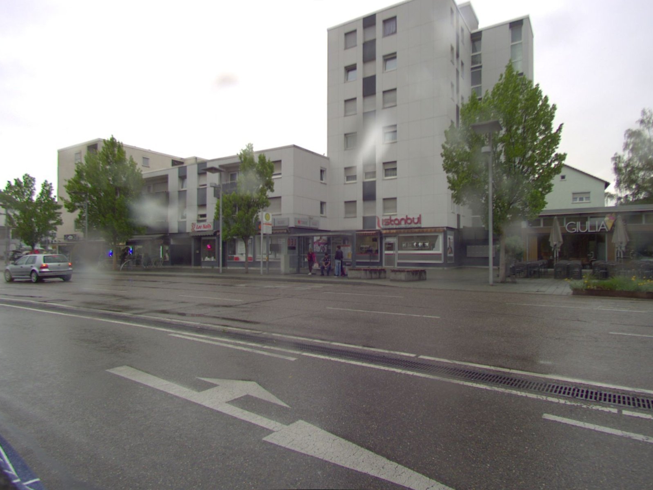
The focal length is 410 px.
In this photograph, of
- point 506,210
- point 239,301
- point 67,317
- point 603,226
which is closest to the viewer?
point 67,317

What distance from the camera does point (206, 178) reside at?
3565 cm

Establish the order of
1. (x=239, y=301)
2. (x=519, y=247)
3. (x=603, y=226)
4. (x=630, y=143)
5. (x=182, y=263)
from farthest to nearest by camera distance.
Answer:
(x=630, y=143)
(x=182, y=263)
(x=603, y=226)
(x=519, y=247)
(x=239, y=301)

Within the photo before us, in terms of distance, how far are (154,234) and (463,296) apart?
33.9m

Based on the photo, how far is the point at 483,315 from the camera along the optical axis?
29.5 ft

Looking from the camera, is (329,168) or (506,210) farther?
(329,168)

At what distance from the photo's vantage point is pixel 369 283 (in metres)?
16.8

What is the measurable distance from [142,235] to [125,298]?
22257 mm

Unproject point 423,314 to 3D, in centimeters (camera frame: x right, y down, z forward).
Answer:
(222, 155, 940)

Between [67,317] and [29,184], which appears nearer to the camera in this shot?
[67,317]

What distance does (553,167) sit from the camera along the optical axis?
653 inches

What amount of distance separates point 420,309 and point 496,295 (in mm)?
4034

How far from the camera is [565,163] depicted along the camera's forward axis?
1679 cm

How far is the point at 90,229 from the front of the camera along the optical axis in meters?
34.2

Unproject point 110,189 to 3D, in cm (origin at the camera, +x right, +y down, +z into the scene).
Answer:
(-1749, -438, 3277)

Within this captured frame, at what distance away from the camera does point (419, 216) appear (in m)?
30.2

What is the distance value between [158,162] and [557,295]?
53129 mm

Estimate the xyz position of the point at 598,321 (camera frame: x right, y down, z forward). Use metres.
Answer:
(5.35, 1.46, 8.10)

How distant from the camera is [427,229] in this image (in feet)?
97.6

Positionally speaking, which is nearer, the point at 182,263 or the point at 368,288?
the point at 368,288

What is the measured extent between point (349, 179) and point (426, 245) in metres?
8.62

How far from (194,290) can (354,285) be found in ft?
21.4

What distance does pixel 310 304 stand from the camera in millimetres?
11349
